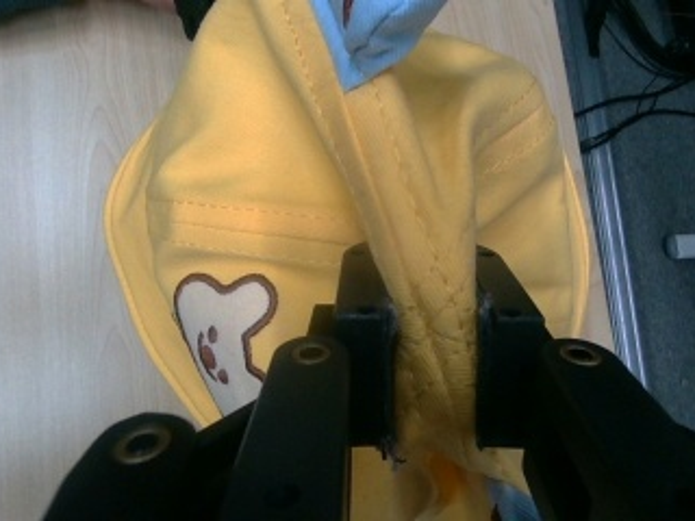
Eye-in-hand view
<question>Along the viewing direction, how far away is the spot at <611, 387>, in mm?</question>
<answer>I'd say 63 mm.</answer>
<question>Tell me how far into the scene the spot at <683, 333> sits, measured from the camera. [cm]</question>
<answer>The spot at <683, 333> sits about 131 cm away.</answer>
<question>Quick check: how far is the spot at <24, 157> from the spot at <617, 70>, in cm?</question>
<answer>They're about 154 cm apart.</answer>
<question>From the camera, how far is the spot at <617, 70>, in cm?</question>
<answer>Close to 137 cm.</answer>
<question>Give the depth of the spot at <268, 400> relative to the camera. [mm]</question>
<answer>Approximately 62 mm.</answer>
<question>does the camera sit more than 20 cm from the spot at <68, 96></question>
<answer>Yes</answer>
